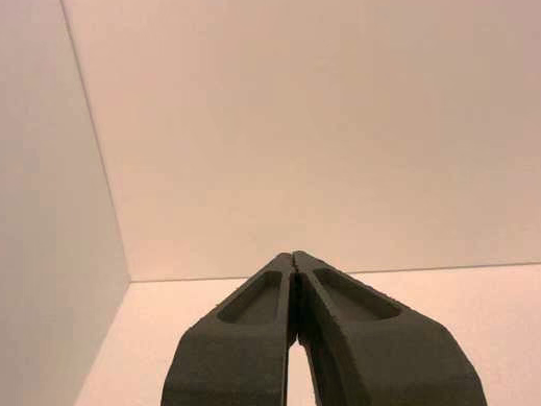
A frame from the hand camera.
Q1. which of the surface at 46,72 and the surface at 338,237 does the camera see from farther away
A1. surface at 338,237

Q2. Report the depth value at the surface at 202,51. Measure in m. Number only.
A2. 0.518

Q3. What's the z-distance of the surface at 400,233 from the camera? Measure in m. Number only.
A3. 0.624

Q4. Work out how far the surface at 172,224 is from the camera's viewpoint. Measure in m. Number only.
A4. 0.629

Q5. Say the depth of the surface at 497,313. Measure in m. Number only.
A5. 0.582

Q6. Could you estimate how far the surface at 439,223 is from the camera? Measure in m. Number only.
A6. 0.616

